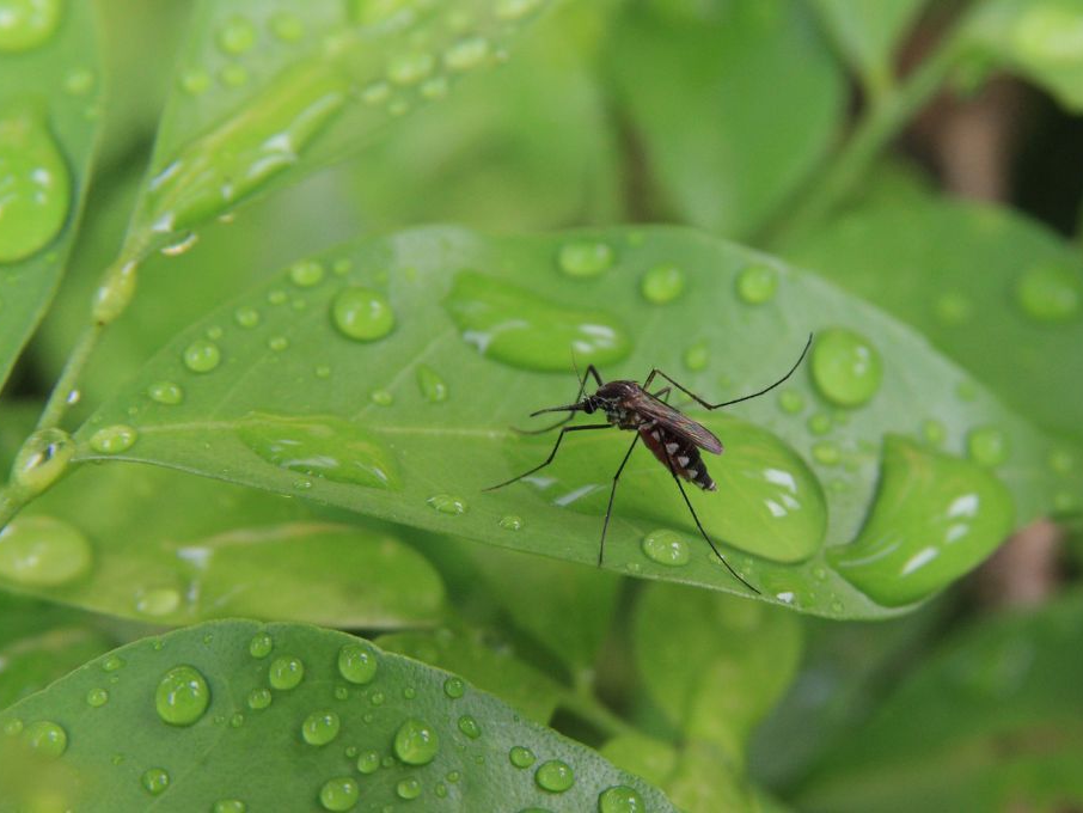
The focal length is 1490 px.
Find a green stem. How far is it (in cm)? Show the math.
Pixel: (866, 144)
Endpoints: (773, 244), (960, 37)
Apparent size = √((960 - 773)² + (244 - 37)²) = 279 px
True size ≈ 1.4 cm
Distance from the camera = focal length × true size / apparent size = 1490 × 1.4 / 279 = 7.5 cm
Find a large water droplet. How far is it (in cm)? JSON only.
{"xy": [246, 146], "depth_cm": 5.2}
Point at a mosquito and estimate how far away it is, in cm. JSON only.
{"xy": [652, 432], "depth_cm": 5.6}
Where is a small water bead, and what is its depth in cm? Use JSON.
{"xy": [10, 189], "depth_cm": 5.0}
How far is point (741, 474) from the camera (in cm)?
5.2
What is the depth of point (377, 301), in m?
0.051
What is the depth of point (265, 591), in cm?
5.0
